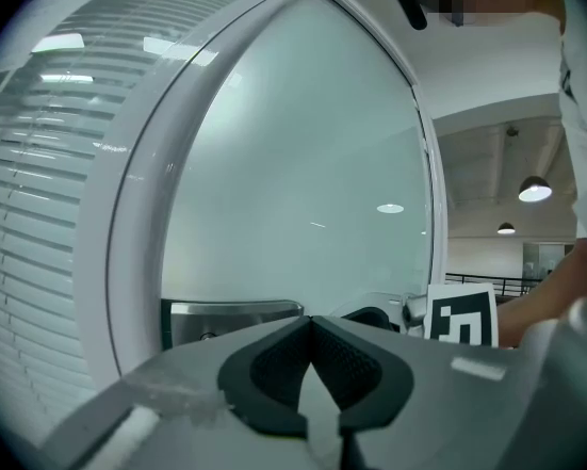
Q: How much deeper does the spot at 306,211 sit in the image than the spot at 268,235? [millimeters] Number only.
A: 32
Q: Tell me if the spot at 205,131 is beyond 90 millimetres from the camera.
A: yes
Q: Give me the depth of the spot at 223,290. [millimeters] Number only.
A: 164
